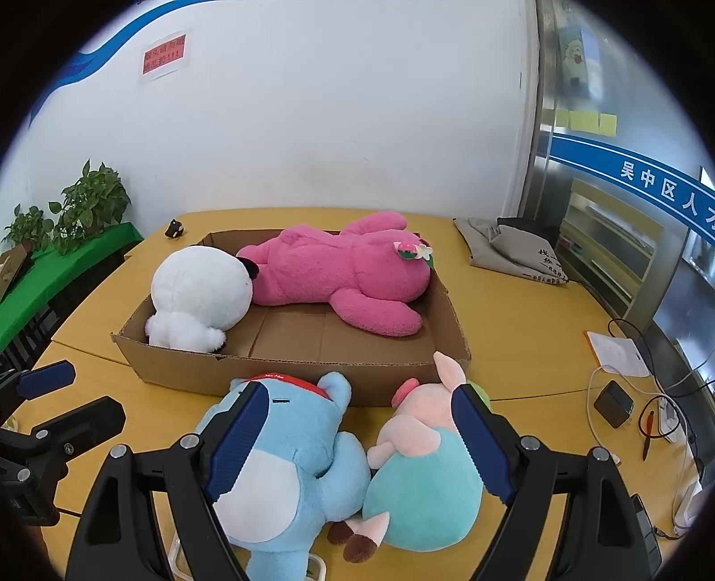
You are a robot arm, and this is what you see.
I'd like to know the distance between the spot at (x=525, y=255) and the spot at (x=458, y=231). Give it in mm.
263 millimeters.

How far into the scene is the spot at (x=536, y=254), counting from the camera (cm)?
64.2 centimeters.

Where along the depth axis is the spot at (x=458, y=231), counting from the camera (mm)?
832 millimeters.

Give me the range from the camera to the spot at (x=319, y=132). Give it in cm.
77.5 centimeters.

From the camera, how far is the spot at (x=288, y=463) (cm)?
17.8 centimeters.

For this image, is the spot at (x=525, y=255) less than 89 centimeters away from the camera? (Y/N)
Y.

